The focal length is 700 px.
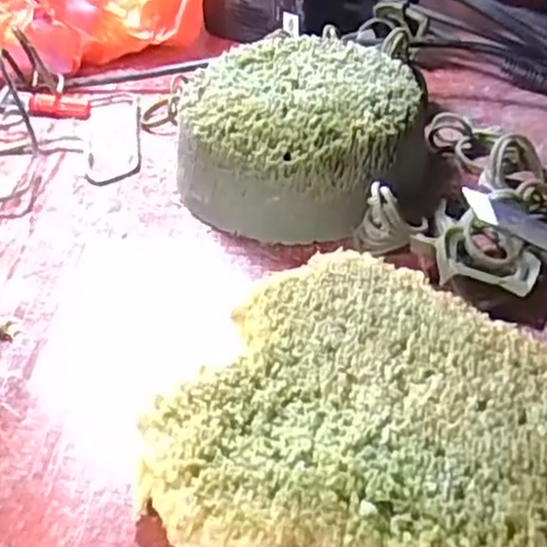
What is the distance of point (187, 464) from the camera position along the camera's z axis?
0.165m

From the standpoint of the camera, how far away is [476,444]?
16.6 cm

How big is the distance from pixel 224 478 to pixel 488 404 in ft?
0.217

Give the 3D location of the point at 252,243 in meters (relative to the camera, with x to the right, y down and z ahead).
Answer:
(-0.009, -0.013, 0.286)

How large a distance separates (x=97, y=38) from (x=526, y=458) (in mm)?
342

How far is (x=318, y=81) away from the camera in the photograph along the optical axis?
29.2 centimetres

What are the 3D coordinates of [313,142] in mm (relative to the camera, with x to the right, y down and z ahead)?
(15, -50, 264)

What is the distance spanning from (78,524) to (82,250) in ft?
0.389

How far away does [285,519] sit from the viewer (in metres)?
0.153

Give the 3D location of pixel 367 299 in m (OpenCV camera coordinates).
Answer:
(0.027, 0.007, 0.201)

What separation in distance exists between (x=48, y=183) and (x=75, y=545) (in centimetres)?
18.0

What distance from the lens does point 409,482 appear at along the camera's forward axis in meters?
0.159

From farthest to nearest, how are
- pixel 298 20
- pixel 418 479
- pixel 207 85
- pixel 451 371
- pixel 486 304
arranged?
pixel 298 20
pixel 207 85
pixel 486 304
pixel 451 371
pixel 418 479

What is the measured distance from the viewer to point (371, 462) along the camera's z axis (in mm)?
163

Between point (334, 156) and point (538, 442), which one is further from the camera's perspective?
point (334, 156)

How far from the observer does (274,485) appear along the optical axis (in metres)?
0.160

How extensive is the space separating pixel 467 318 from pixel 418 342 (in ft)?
0.053

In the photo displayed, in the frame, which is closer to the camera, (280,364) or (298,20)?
(280,364)

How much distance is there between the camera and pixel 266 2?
395 millimetres

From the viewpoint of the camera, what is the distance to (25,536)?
0.655 feet

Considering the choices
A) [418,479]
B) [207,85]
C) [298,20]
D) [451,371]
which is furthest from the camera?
[298,20]

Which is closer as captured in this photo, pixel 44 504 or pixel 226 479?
pixel 226 479
